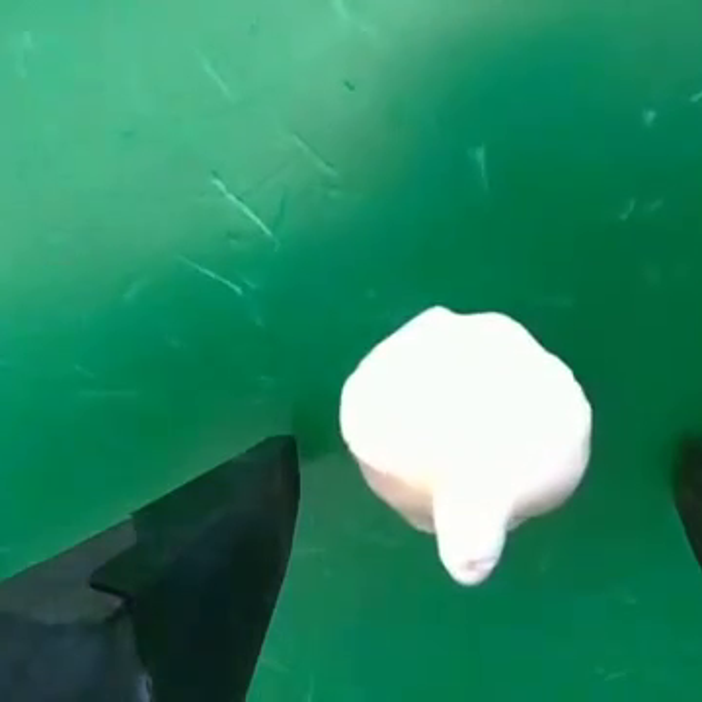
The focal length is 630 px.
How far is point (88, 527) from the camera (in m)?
0.128
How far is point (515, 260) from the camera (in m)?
0.100
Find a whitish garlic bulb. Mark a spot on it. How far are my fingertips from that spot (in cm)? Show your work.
Where the fingertips would meet: at (481, 468), depth ≈ 11.0 cm
Whitish garlic bulb: at (467, 433), depth ≈ 8.5 cm
Ahead = object depth - fingertip depth = 8.5 - 11.0 = -2.5 cm
Right of the fingertips ≈ -0.4 cm
Down from the fingertips ≈ -0.9 cm
Straight-line distance = sqrt(ahead^2 + right^2 + down^2) = sqrt((-2.5)^2 + (-0.4)^2 + (-0.9)^2) = 2.7 cm
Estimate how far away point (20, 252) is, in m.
0.106
